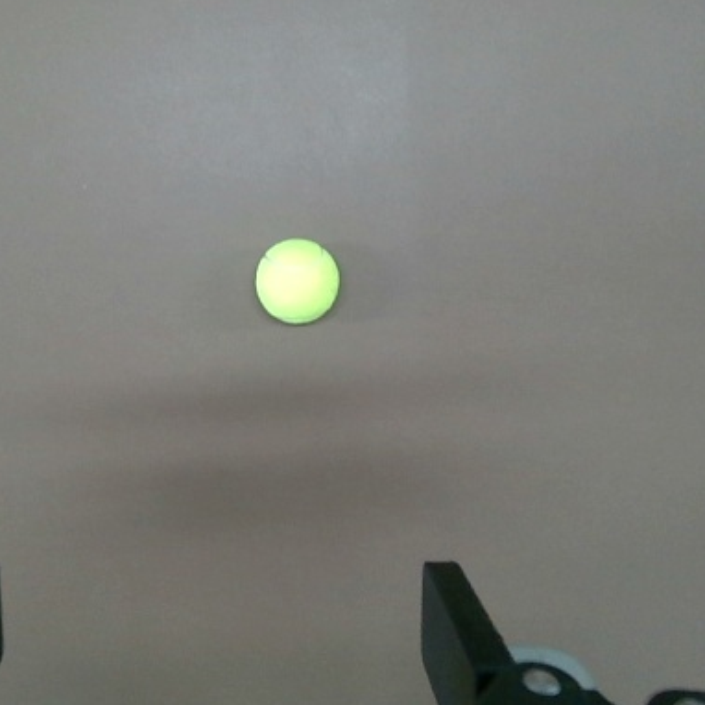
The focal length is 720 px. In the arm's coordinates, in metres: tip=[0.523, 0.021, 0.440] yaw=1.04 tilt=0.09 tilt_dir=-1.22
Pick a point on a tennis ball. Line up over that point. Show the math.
Tennis ball: at (296, 272)
Spot straight below the gripper: (275, 301)
Offset right in the picture ≈ 0.016 m
Offset up in the picture ≈ 0.024 m
Picture right, in the arm's axes = (cos(yaw), sin(yaw)) = (cos(1.04), sin(1.04)) = (0.506, 0.862)
Picture up, in the arm's axes = (-sin(yaw), cos(yaw)) = (-0.862, 0.506)
Move = offset right · picture right + offset up · picture up = 0.016 · (0.506, 0.862) + 0.024 · (-0.862, 0.506) = (-0.013, 0.026) m
Goal = tip + move = (0.523, 0.021) + (-0.013, 0.026) = (0.510, 0.047) m
Length of the move = √((-0.013)² + 0.026²) = 0.029 m
Lined up before moving (within 0.02 m)? 0.029 ≥ 0.02, so no
